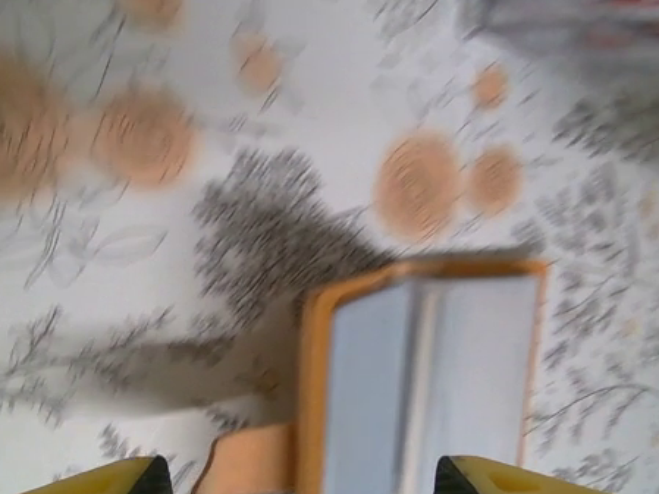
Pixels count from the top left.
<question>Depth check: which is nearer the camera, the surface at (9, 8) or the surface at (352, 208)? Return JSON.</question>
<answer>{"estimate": "surface at (9, 8)"}</answer>
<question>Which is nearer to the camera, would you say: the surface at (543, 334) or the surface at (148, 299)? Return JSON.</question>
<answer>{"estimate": "surface at (148, 299)"}</answer>
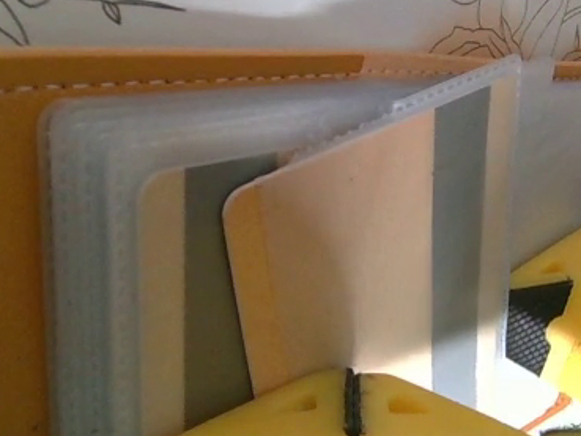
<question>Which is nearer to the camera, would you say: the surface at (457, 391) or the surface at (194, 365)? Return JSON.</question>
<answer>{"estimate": "surface at (194, 365)"}</answer>
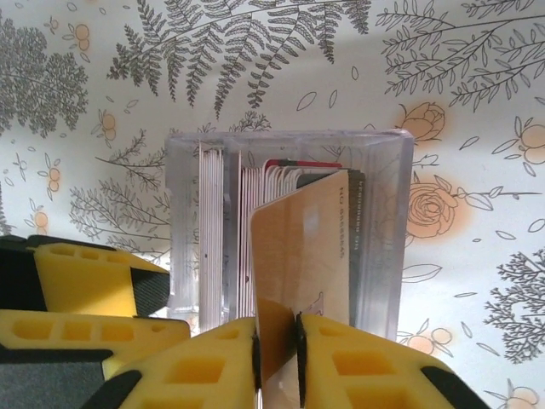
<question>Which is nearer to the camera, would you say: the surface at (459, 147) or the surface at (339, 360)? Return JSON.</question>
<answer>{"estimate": "surface at (339, 360)"}</answer>
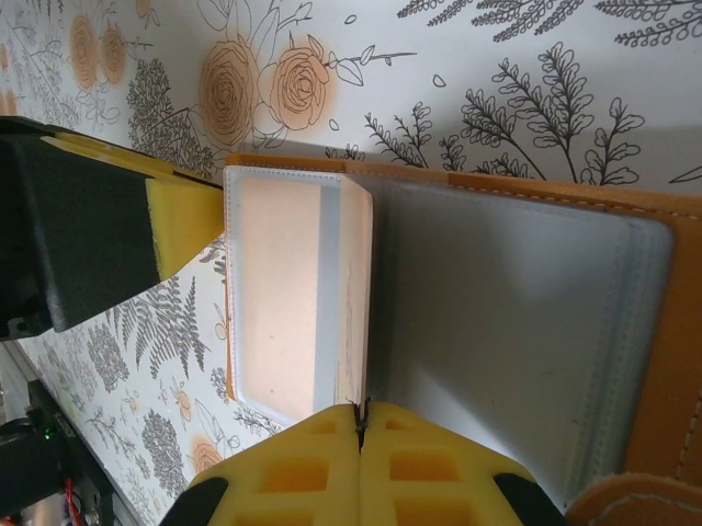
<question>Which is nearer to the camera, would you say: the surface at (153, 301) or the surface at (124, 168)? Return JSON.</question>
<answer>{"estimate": "surface at (124, 168)"}</answer>
